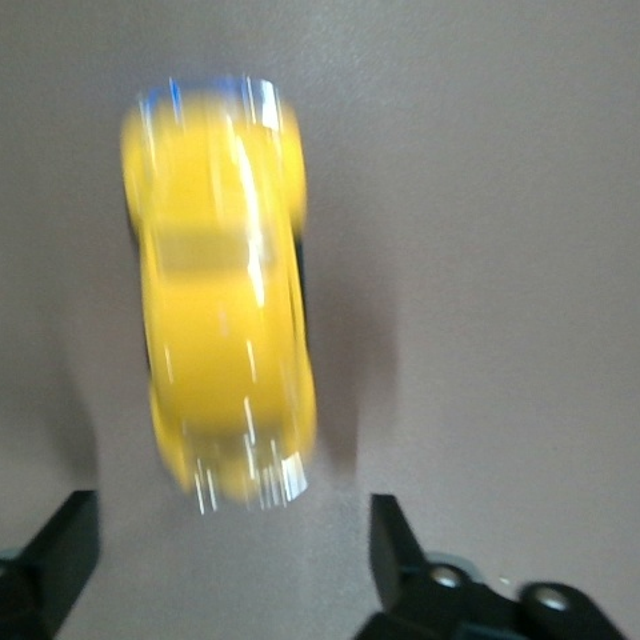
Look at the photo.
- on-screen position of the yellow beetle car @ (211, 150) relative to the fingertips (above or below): above
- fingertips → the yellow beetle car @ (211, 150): 4 inches
